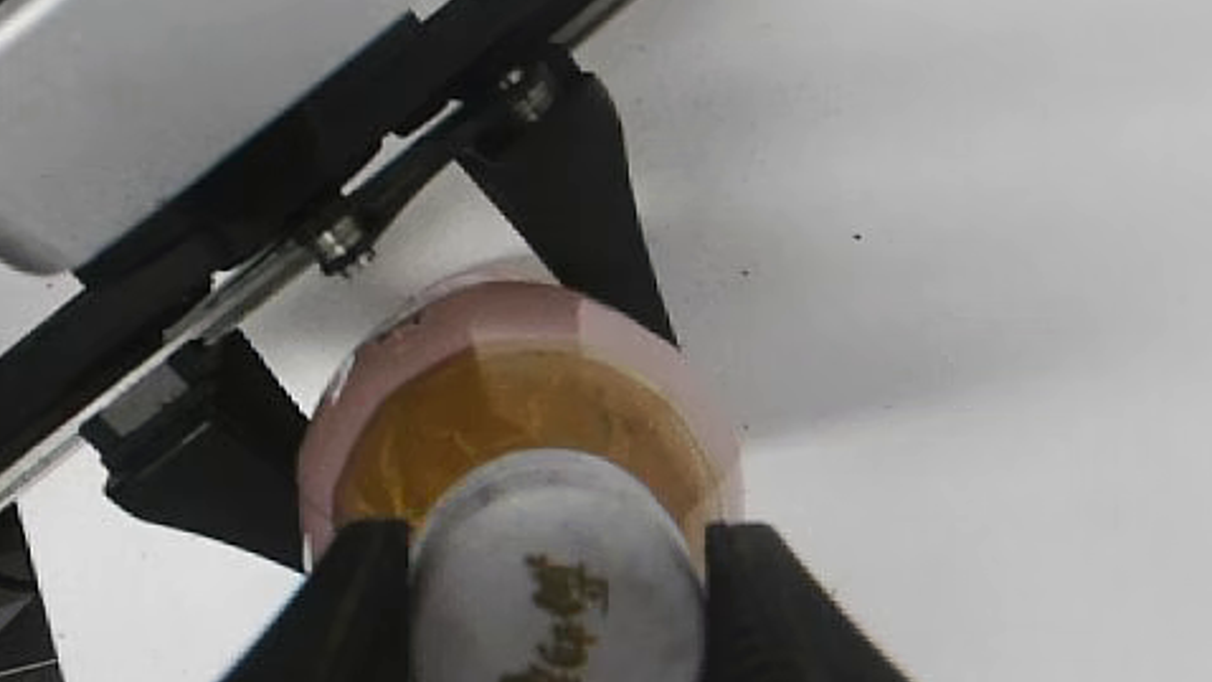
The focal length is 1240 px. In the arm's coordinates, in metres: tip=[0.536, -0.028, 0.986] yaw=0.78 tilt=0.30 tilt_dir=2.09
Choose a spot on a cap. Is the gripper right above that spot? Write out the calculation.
Cap: at (556, 614)
Spot straight below the gripper: (562, 620)
Offset right in the image ≈ -0.001 m
Offset up in the image ≈ 0.006 m
Image right, in the arm's axes = (cos(yaw), sin(yaw)) = (cos(0.78), sin(0.78)) = (0.711, 0.703)
Image up, in the arm's axes = (-sin(yaw), cos(yaw)) = (-0.703, 0.711)
Move = offset right × image right + offset up × image up = -0.001 × (0.711, 0.703) + 0.006 × (-0.703, 0.711) = (-0.005, 0.004) m
New position = tip + move = (0.536, -0.028) + (-0.005, 0.004) = (0.531, -0.024) m
Length of the move = √((-0.005)² + 0.004²) = 0.006 m
Lined up (within 0.02 m)? 0.006 < 0.02, so yes
